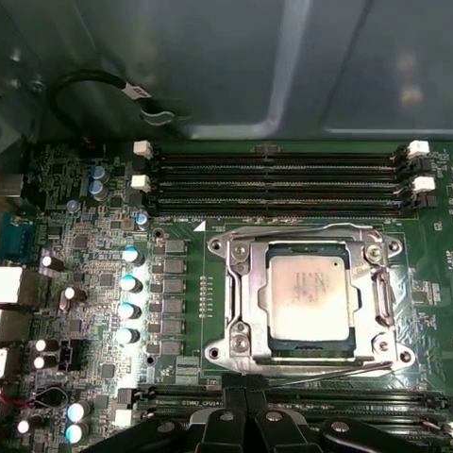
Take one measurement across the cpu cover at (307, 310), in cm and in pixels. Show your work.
Physical span ≈ 7.6 cm
Opposite edges: (305, 227), (310, 377)
Span in pixels = √((310 − 305)² + (377 − 227)²) = 150 px
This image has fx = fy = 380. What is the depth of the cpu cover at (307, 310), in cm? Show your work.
Depth = focal length × physical span ÷ span in pixels = 380 × 7.6 ÷ 150 = 19.3 cm
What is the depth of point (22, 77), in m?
0.16
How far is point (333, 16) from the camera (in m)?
0.14
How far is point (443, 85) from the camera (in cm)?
17.0
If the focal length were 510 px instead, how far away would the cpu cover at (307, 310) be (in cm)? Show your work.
Depth = focal length × physical span ÷ span in pixels = 510 × 7.6 ÷ 150 = 25.8 cm
